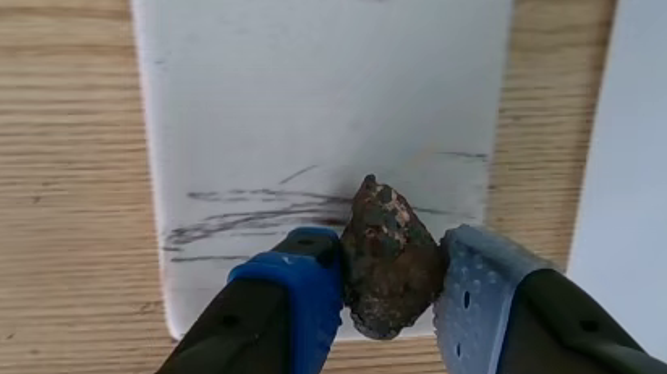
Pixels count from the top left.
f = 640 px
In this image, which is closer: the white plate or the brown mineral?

The white plate.

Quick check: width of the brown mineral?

Around 2.0 centimeters.

